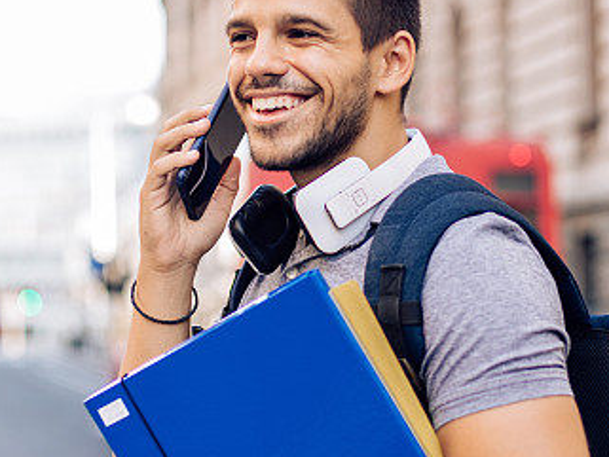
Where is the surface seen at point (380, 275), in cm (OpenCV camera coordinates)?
(9, 5, 183)

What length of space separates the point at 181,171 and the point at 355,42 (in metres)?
0.46

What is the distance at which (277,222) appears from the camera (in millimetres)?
2176

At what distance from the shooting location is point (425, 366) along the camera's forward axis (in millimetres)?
1795

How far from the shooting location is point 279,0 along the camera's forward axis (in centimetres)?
207

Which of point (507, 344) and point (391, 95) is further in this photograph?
point (391, 95)

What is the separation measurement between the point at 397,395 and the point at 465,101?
2422cm

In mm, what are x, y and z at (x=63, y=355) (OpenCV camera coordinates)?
(-10522, 5541, 70813)

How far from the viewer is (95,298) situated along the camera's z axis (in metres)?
73.4

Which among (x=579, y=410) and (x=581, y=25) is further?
(x=581, y=25)

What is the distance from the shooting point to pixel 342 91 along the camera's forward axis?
81.6 inches

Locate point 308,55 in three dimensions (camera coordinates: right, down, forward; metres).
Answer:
(0.00, -0.22, 2.07)

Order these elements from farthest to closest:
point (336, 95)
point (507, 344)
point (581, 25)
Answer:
point (581, 25) → point (336, 95) → point (507, 344)

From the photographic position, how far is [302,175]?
7.08ft

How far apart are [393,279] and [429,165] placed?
1.13 ft

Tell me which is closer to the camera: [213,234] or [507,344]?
[507,344]

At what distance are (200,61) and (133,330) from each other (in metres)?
45.6

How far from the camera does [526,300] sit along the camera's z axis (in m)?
1.77

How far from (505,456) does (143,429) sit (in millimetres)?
439

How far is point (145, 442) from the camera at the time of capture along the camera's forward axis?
6.22 feet

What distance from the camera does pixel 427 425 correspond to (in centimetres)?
178

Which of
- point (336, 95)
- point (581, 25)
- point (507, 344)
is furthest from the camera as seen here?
point (581, 25)

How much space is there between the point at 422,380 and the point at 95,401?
390 millimetres
